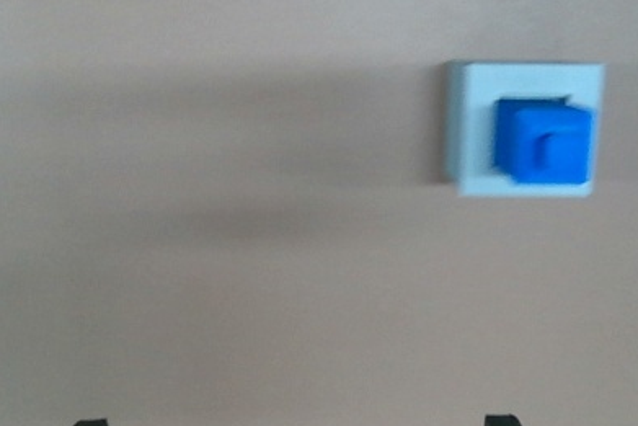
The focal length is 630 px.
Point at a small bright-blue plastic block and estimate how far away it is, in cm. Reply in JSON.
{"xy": [540, 134], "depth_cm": 38.3}
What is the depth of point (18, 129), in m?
0.512
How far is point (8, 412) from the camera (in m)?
0.574
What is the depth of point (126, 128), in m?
0.511
